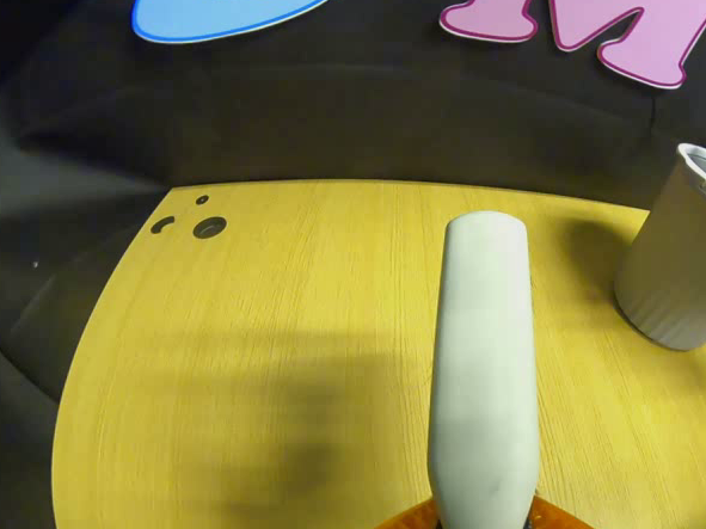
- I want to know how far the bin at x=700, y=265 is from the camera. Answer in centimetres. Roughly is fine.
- around 29 centimetres
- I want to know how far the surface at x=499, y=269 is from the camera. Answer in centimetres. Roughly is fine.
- around 13 centimetres
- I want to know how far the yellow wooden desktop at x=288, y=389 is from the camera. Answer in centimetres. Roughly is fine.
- around 37 centimetres
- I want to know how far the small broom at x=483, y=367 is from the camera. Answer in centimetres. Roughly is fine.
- around 10 centimetres
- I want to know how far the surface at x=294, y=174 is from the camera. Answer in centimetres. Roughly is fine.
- around 63 centimetres
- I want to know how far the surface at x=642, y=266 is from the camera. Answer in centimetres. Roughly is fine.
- around 38 centimetres
